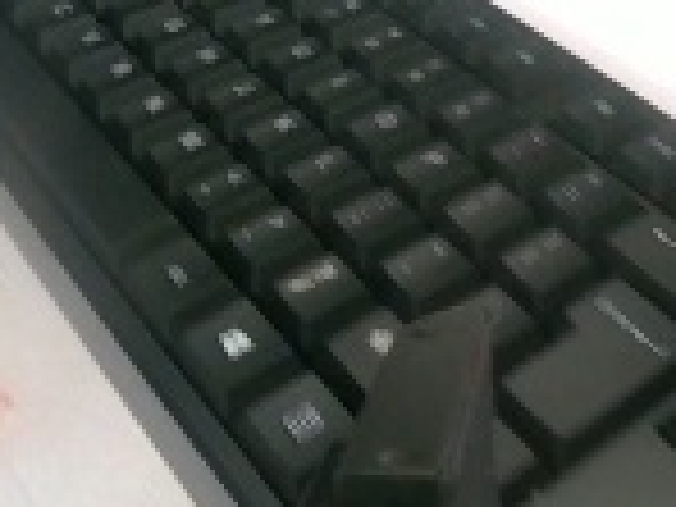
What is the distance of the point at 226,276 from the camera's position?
8.09 inches

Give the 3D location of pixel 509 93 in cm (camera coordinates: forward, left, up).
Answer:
(23.9, -4.1, 3.8)

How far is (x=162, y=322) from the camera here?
0.20 m

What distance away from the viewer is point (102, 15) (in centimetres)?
29.0

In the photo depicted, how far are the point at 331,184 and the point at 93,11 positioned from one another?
0.11m

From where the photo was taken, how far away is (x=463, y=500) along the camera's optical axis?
7.7 cm

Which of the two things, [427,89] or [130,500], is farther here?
[427,89]

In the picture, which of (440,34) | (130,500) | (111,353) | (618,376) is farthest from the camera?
(440,34)

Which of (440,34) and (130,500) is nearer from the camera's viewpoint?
(130,500)

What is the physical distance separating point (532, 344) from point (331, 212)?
0.06 metres

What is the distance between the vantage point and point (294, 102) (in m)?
0.25

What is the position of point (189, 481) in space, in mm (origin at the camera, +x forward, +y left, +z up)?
(194, 27, -43)

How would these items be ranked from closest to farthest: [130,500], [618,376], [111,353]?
[618,376], [130,500], [111,353]

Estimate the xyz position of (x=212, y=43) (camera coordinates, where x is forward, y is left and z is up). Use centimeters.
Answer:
(26.8, 3.0, 5.3)

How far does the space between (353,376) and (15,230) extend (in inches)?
4.34

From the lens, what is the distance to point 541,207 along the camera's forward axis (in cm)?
20.7

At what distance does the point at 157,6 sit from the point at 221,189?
3.22 inches

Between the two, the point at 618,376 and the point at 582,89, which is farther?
the point at 582,89

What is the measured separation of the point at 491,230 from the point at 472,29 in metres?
0.07

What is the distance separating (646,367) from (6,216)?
0.530ft

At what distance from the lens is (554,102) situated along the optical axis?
0.23 meters

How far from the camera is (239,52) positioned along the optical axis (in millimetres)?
268

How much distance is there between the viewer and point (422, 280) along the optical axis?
7.63 inches
